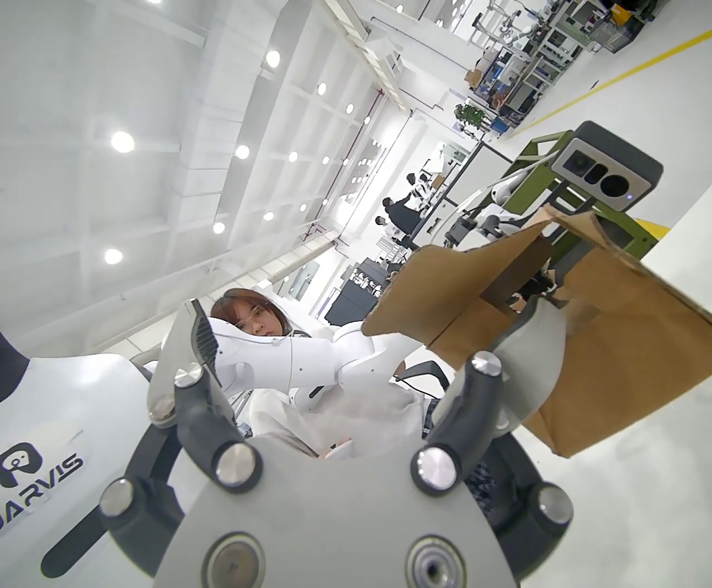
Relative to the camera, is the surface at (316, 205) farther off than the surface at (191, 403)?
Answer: yep
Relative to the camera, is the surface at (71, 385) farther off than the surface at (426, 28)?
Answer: nope
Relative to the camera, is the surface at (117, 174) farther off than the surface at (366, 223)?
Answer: nope
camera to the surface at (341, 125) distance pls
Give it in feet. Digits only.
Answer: 18.3
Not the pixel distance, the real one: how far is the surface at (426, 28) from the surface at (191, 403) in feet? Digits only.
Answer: 18.0
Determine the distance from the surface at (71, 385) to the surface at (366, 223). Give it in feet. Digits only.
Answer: 20.0
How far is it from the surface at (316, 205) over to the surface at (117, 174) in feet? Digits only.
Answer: 13.4
